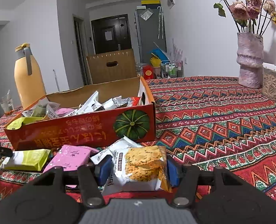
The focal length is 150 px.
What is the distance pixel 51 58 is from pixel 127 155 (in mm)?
3017

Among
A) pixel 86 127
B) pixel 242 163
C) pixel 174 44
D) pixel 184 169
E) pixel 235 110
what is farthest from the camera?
pixel 174 44

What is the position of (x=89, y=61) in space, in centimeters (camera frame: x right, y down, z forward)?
(-39.1, -41.2, 110.3)

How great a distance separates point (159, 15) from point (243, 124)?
3.05 m

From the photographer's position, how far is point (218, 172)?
0.08 metres

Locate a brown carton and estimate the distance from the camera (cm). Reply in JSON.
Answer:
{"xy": [111, 67], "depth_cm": 115.3}

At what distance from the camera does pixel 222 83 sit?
1.817 feet

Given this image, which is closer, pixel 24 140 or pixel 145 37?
pixel 24 140

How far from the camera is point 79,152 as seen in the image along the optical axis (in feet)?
0.69

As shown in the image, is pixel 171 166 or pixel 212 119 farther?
pixel 212 119

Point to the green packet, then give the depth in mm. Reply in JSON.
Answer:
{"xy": [27, 159], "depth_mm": 193}

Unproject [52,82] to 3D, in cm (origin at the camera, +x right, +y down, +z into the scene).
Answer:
(-170.8, -61.2, 258.4)

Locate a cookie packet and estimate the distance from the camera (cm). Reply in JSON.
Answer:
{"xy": [143, 167], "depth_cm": 11.4}

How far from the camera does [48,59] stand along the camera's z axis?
2.38m

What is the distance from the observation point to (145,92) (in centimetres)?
31.8

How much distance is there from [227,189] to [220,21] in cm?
116.6

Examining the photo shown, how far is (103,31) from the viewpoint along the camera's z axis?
4176mm

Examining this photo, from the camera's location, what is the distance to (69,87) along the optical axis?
270.2 cm

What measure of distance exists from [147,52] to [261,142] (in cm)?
296.0

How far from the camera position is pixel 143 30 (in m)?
2.67
